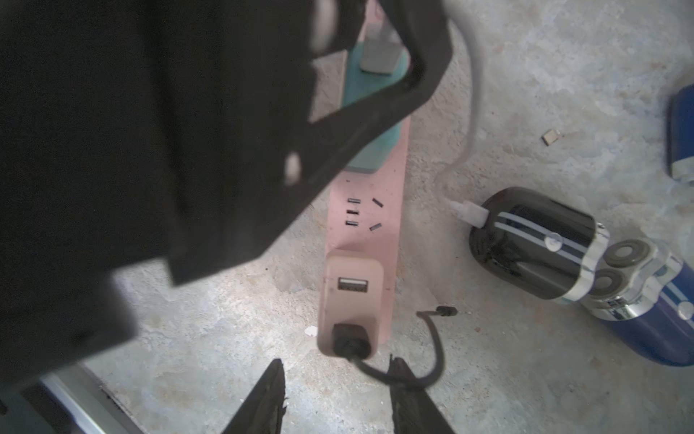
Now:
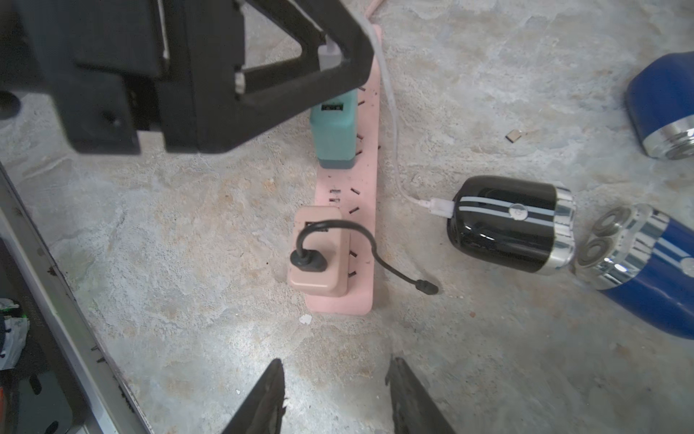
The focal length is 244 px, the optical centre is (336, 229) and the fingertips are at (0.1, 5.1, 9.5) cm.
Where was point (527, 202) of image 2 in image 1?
[563, 232]
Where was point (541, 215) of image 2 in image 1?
[573, 250]
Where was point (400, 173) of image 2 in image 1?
[422, 171]
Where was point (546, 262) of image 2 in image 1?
[562, 295]
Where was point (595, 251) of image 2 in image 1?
[605, 282]
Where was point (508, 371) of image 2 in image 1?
[500, 379]
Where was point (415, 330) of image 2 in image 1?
[422, 343]
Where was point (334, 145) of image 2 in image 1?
[362, 155]
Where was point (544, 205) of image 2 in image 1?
[579, 240]
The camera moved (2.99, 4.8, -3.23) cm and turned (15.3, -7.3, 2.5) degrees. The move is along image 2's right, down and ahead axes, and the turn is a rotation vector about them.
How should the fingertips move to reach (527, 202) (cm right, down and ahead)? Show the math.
Match in image 1: (563, 232)
Lens distortion: small
With the camera's turn undone = (563, 232) rotated by (-15.3, 7.3, -2.5) degrees = (641, 292)
Disparity in x = 641 - 527 = 114 px
Pixels from centre = 641 - 336 = 305 px
Depth = (focal length * move right - pixels from centre * move ahead) / disparity = (244 * 2.99 - 305 * (-3.23)) / 114 = (729.56 - (-985.15)) / 114 = 1714.71 / 114 = 15.0 cm
Right of the camera = (x - centre x) * depth / focal length = (527 - 336) * 15.0 / 244 = 11.7 cm
Down from the camera = (y - centre y) * depth / focal length = (202 - 229) * 15.0 / 244 = -1.7 cm
Offset = (right, down, depth) - fingertips = (11.7, -1.7, 15.0) - (0.1, 5.1, 9.5) = (11.6, -6.8, 5.5) cm
Would the fingertips close on that exact spot? no
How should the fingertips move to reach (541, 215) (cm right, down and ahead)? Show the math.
Match in image 1: (573, 250)
Lens distortion: small
With the camera's turn undone = (573, 250) rotated by (-15.3, 7.3, -2.5) degrees = (663, 314)
Disparity in x = 663 - 541 = 122 px
Pixels from centre = 663 - 336 = 327 px
Depth = (focal length * move right - pixels from centre * move ahead) / disparity = (244 * 2.99 - 327 * (-3.23)) / 122 = (729.56 - (-1056.21)) / 122 = 1785.77 / 122 = 14.6 cm
Right of the camera = (x - centre x) * depth / focal length = (541 - 336) * 14.6 / 244 = 12.3 cm
Down from the camera = (y - centre y) * depth / focal length = (215 - 229) * 14.6 / 244 = -0.8 cm
Offset = (right, down, depth) - fingertips = (12.3, -0.8, 14.6) - (0.1, 5.1, 9.5) = (12.2, -5.9, 5.1) cm
Would the fingertips close on that exact spot? no
